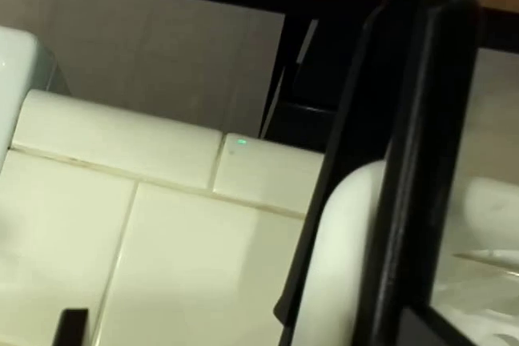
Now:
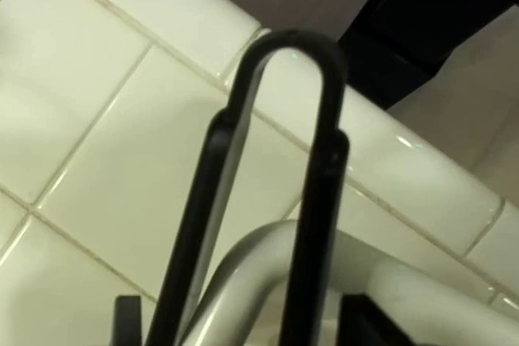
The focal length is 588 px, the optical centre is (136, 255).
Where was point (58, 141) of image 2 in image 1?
[87, 296]
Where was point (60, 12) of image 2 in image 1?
[48, 186]
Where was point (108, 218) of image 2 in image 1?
out of view
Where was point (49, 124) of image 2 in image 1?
[73, 285]
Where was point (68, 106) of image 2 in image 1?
[84, 263]
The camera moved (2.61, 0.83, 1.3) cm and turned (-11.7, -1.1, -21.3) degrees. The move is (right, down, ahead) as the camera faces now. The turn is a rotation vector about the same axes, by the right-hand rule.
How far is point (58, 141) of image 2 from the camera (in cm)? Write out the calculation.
Same point in image 1: (87, 296)
Lens distortion: small
Without the rotation = (87, 296) rotated by (11.7, 1.1, 21.3) degrees = (108, 159)
Shift in x = 108 - 58 = 50 px
Pixels from centre = 108 - 136 = -28 px
Depth = (focal length × move right - pixels from centre × move ahead) / shift = (588 × 2.61 - (-28) × 1.3) / 50 = (1534.68 - (-36.4)) / 50 = 1571.08 / 50 = 31.4 cm
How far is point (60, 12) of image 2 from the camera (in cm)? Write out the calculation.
Same point in image 1: (48, 186)
Lens distortion: small
Without the rotation = (48, 186) rotated by (11.7, 1.1, 21.3) degrees = (110, 35)
Shift in x = 110 - 60 = 50 px
Pixels from centre = 110 - 136 = -26 px
Depth = (focal length × move right - pixels from centre × move ahead) / shift = (588 × 2.61 - (-26) × 1.3) / 50 = (1534.68 - (-33.8)) / 50 = 1568.48 / 50 = 31.4 cm
